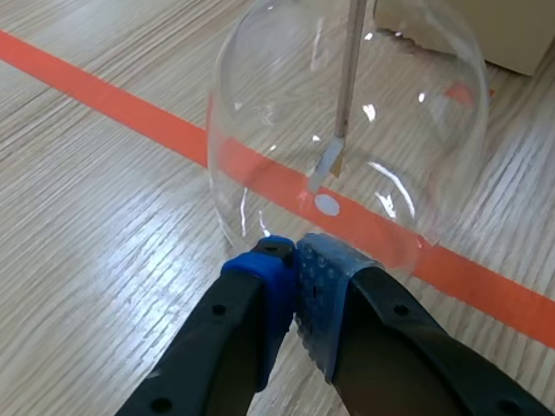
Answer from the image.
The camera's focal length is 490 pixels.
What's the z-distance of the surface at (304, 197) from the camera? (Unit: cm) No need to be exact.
21 centimetres
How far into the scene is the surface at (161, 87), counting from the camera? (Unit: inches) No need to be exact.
10 inches
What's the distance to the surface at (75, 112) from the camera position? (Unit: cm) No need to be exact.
25 centimetres
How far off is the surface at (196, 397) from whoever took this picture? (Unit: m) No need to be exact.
0.08 metres
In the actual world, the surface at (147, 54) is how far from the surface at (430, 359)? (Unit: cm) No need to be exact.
25 centimetres
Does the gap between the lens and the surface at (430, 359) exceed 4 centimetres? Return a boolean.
true
